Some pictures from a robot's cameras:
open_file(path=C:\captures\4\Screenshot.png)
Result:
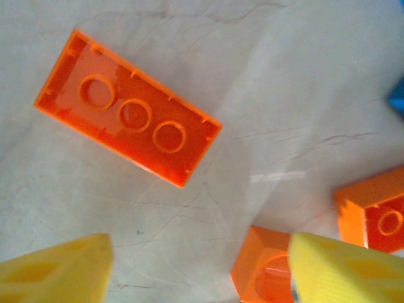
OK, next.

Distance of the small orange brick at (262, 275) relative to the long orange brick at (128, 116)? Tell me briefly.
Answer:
About 97 mm apart.
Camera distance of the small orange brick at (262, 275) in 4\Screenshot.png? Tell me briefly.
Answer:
Around 120 mm.
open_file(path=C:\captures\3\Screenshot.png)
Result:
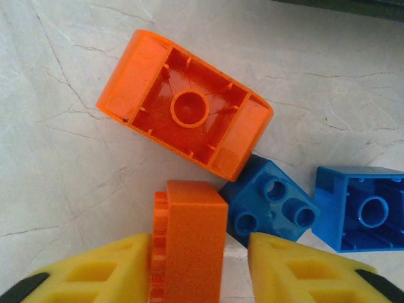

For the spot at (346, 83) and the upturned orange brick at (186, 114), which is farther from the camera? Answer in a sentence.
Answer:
It would be the spot at (346, 83).
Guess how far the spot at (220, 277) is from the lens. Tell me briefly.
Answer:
Around 80 mm.
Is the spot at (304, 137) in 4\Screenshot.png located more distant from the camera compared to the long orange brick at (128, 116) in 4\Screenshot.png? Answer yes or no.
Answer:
yes
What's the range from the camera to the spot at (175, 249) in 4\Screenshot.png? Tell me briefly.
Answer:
Roughly 126 mm from the viewpoint.
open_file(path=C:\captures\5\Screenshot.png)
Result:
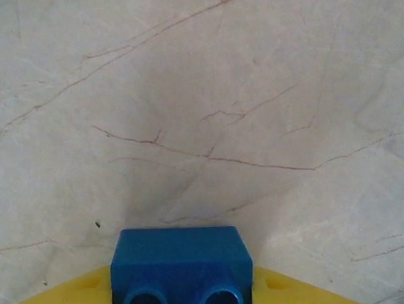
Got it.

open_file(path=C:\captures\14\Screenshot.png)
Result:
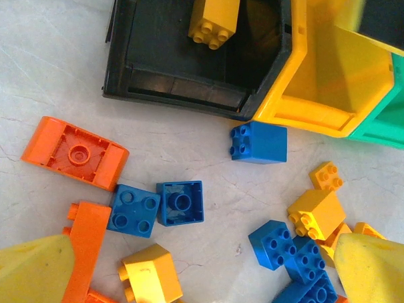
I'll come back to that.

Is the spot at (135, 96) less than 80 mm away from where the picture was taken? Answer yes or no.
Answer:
no
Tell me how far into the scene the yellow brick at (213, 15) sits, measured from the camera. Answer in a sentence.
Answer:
The depth is 213 mm.
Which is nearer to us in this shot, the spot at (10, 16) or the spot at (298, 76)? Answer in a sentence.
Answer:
The spot at (10, 16) is closer.
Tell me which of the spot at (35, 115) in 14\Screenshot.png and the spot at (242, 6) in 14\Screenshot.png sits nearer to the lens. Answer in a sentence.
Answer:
That would be the spot at (35, 115) in 14\Screenshot.png.
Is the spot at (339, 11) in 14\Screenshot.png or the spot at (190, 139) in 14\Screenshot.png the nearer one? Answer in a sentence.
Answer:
The spot at (190, 139) in 14\Screenshot.png is in front.
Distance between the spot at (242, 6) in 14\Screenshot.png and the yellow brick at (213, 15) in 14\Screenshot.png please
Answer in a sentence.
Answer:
It's about 41 mm.
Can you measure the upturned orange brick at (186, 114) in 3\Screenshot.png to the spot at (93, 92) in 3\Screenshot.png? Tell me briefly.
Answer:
Looks like 42 mm.
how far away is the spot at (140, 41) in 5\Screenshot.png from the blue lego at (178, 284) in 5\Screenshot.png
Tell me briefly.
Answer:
Roughly 58 mm.
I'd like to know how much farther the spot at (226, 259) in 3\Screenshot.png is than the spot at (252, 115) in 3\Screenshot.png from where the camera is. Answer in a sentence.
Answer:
The spot at (226, 259) in 3\Screenshot.png is 27 mm farther back.
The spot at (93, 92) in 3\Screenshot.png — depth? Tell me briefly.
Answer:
100 mm or so.
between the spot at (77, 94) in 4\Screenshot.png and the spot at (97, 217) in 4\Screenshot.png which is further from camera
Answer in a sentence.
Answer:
The spot at (97, 217) in 4\Screenshot.png is further.
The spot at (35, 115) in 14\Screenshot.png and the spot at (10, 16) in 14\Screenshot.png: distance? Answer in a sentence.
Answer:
It's about 72 mm.
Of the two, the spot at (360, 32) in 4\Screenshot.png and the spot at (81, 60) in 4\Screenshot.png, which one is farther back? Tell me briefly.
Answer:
the spot at (360, 32) in 4\Screenshot.png
